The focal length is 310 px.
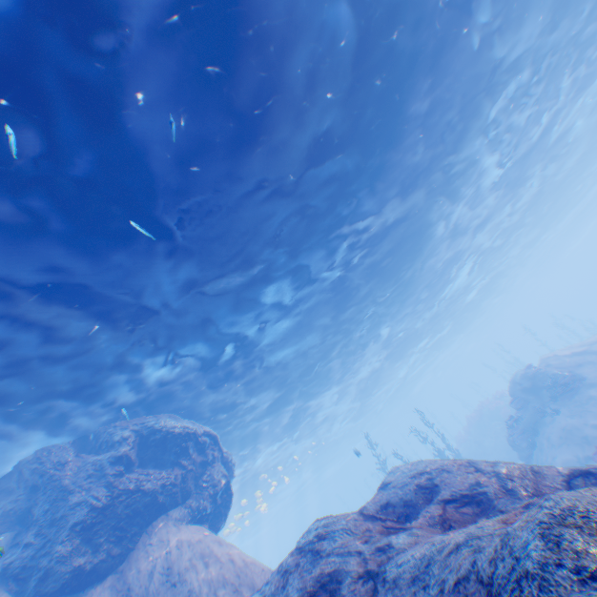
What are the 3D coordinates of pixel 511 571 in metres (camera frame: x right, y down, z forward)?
(1.79, 2.29, 2.57)

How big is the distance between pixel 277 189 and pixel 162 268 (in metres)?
4.14

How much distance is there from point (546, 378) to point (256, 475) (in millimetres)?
25508

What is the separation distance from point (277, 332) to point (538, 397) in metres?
16.0

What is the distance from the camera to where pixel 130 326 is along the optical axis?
9.38m

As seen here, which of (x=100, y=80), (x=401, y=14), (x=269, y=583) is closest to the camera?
(x=100, y=80)

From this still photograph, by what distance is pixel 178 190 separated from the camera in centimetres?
757

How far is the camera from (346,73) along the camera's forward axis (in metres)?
8.19

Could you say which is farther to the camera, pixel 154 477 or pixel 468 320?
pixel 468 320

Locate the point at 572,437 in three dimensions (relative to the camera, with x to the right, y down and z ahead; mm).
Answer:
(12946, 6550, 14404)

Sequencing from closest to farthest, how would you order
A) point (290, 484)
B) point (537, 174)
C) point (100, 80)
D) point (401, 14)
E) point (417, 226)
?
point (100, 80) < point (401, 14) < point (417, 226) < point (537, 174) < point (290, 484)

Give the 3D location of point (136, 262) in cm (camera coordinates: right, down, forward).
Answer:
(-431, -96, 816)

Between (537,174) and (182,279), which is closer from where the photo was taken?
(182,279)

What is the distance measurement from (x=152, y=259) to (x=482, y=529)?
28.6 feet

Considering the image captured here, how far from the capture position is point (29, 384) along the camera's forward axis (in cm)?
863

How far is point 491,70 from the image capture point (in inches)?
457

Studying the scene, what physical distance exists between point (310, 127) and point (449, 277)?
21.4 metres

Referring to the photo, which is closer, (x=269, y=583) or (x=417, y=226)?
(x=269, y=583)

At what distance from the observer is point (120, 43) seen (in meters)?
5.32

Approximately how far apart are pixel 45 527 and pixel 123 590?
2948 mm

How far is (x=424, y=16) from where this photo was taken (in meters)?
8.46

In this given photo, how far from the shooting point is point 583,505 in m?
2.71

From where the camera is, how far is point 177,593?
7.99 metres
